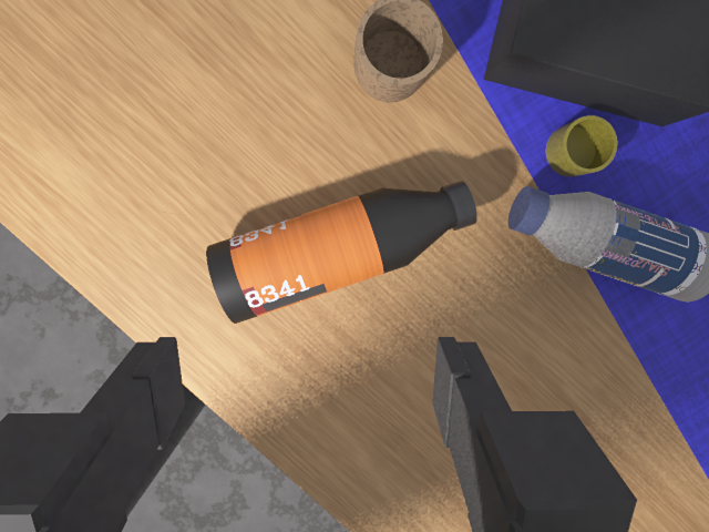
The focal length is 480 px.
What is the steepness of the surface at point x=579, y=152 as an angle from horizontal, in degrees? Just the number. 0
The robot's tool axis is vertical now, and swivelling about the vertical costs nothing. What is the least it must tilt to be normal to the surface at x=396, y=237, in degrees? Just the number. 12
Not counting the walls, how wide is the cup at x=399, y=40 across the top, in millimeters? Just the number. 45
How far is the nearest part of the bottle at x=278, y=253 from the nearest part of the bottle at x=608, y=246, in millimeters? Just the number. 26
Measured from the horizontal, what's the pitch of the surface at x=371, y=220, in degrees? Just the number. 20
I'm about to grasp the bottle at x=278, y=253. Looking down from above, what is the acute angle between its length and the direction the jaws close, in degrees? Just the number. 19
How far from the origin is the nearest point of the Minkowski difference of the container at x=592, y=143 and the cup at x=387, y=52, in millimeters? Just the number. 97
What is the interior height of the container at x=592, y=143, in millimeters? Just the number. 22
